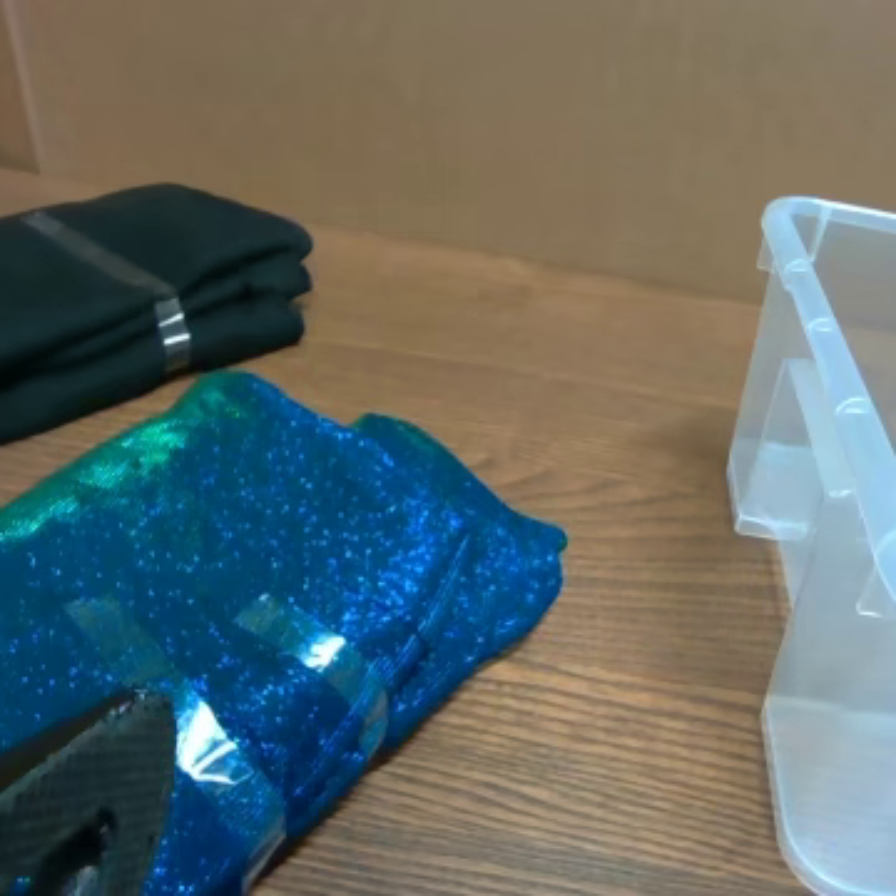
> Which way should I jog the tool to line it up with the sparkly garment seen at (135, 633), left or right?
left
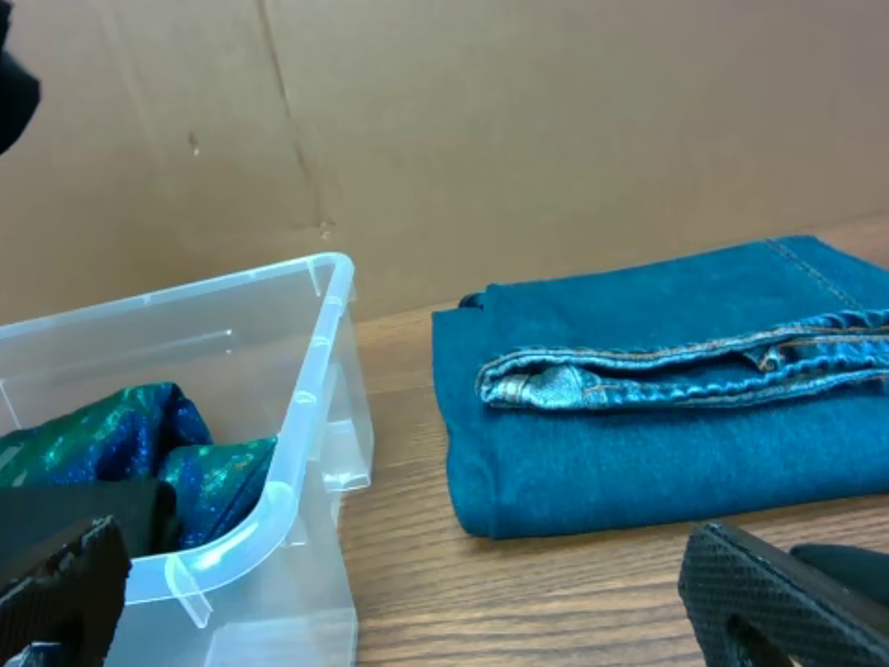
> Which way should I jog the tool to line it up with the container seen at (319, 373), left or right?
left
